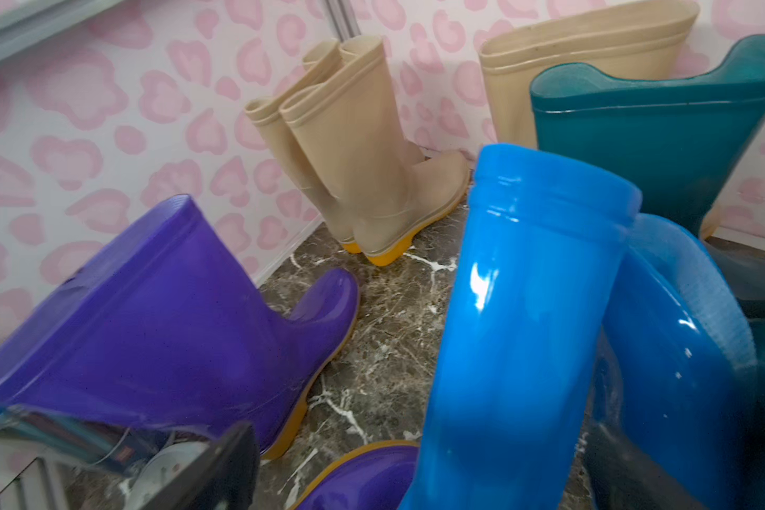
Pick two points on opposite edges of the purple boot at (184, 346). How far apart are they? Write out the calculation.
Physical size ≈ 26.4 cm
Endpoints: (59, 286), (306, 404)
Apparent size = √((306 - 59)² + (404 - 286)²) = 274 px
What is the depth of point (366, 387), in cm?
44.2
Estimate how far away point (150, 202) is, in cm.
51.6
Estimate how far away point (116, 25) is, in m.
0.43
